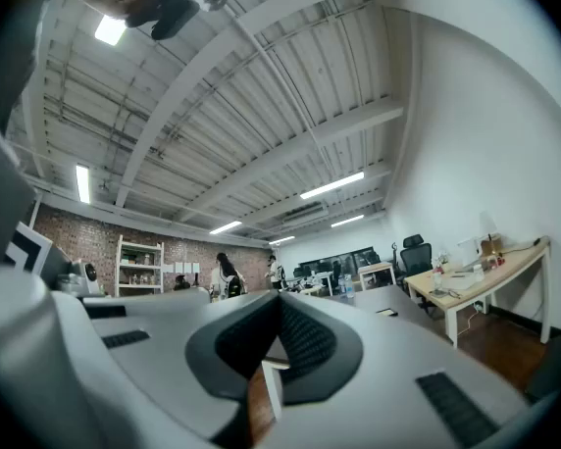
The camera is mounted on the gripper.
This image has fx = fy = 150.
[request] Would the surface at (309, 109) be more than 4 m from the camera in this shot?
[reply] No.
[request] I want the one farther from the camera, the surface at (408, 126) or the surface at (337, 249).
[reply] The surface at (337, 249).
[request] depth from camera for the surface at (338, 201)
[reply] Roughly 4.74 m.
